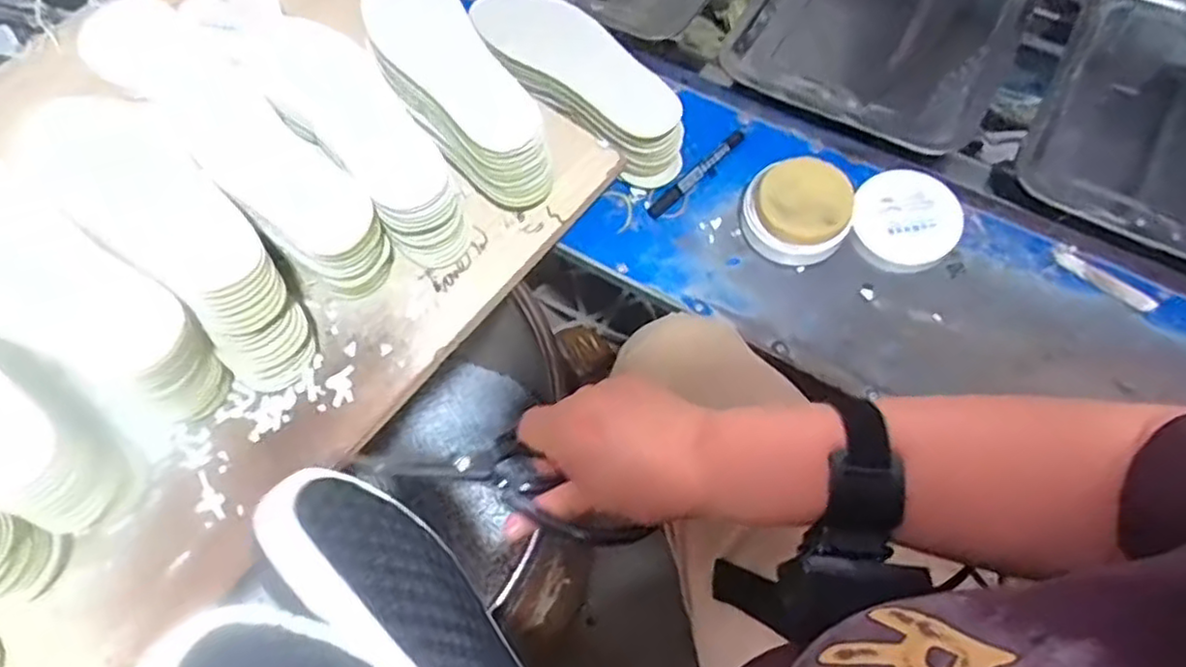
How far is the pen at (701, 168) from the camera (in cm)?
73.0
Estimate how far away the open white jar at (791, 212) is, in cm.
69.1
